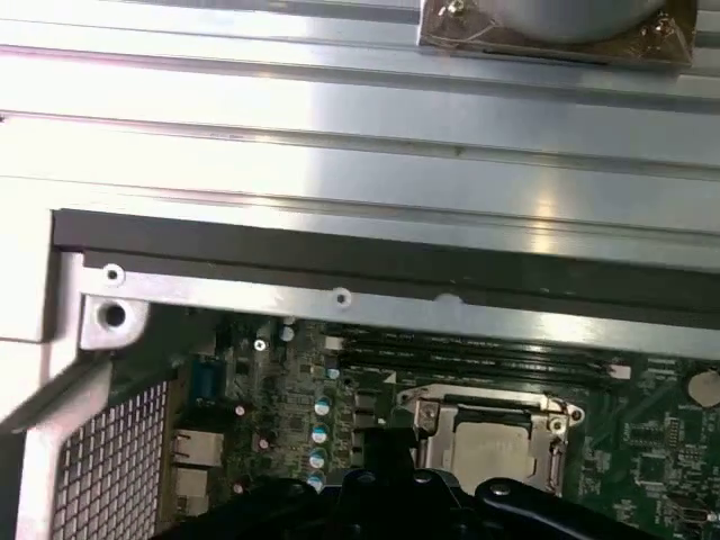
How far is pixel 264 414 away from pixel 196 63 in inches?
8.36

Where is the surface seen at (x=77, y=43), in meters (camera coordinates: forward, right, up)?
(0.265, -0.169, 0.140)

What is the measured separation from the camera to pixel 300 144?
271 mm

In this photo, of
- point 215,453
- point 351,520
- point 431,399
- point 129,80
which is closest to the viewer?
point 351,520

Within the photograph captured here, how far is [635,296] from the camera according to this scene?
0.094 meters

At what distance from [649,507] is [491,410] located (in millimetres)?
107

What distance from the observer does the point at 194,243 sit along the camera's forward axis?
0.310 ft

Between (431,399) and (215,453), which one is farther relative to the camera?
(431,399)

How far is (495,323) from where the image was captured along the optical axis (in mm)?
96

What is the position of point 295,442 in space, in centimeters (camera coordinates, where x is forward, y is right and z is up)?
(24.8, -3.5, -9.3)

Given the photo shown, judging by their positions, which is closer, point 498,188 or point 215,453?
point 215,453

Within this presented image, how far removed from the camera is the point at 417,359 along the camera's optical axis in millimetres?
246

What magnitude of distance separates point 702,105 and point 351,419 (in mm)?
284

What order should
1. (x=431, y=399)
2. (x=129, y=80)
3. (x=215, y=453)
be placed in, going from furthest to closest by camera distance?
(x=129, y=80), (x=431, y=399), (x=215, y=453)

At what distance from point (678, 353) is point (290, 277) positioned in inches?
3.37

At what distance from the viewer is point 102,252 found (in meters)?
0.097

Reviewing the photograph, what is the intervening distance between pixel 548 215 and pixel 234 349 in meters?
0.202

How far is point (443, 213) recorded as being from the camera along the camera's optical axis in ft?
0.894

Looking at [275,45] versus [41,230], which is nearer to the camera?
[41,230]

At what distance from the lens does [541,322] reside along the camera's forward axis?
96 mm

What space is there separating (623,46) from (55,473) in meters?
0.333

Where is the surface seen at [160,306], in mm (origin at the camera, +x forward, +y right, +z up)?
(102, -46, -7)

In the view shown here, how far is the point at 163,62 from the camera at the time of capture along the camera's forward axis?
268 millimetres
